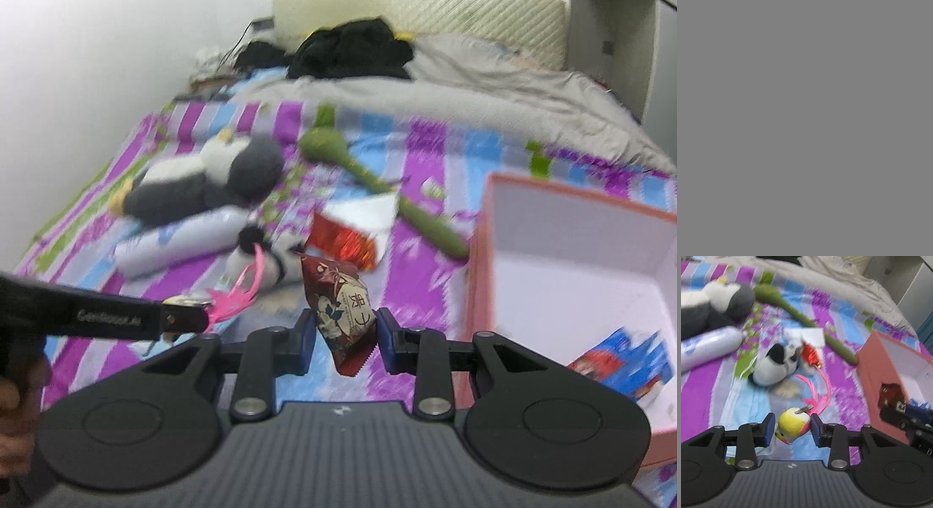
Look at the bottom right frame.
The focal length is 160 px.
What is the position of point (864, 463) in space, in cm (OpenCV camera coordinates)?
(2.6, 3.6, 5.9)

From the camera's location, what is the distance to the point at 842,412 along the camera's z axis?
325 millimetres

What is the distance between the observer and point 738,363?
0.320m

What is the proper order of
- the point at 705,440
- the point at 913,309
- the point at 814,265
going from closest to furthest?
the point at 705,440
the point at 814,265
the point at 913,309

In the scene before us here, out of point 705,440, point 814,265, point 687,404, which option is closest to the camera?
point 705,440

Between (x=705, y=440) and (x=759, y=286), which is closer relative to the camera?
(x=705, y=440)

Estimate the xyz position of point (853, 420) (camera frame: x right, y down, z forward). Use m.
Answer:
(0.098, 0.081, 0.316)

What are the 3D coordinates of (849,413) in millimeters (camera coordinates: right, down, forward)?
(92, 68, 325)

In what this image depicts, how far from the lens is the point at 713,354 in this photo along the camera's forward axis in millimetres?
282

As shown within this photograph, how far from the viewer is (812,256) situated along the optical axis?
0.802 meters

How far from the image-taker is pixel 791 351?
280mm

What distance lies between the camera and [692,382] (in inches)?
9.65

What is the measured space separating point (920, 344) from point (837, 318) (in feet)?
1.935

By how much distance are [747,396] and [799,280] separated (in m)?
0.529

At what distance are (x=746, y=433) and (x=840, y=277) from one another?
105.1 cm

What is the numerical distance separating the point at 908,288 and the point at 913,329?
40.31 inches

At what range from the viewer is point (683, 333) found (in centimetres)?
24.8

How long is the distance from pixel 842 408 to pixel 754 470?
0.294 metres

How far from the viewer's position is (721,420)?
0.751 feet

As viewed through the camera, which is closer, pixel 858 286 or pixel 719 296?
pixel 719 296

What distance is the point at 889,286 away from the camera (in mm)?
1667

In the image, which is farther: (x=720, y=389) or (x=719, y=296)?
(x=719, y=296)

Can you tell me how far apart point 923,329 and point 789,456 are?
8.708ft
